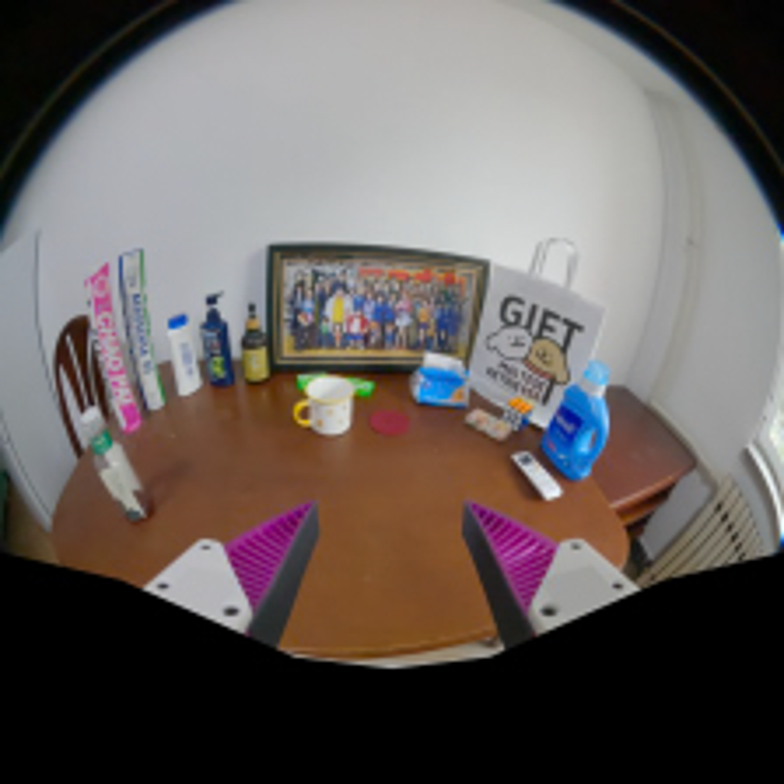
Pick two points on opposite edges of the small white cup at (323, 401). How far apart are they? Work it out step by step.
Actual span: about 11.0 cm
Edges: (323, 379), (323, 432)
Apparent span = 432 - 379 = 53 px
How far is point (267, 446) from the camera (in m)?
0.55
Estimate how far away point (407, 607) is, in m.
0.33
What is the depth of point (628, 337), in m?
1.11
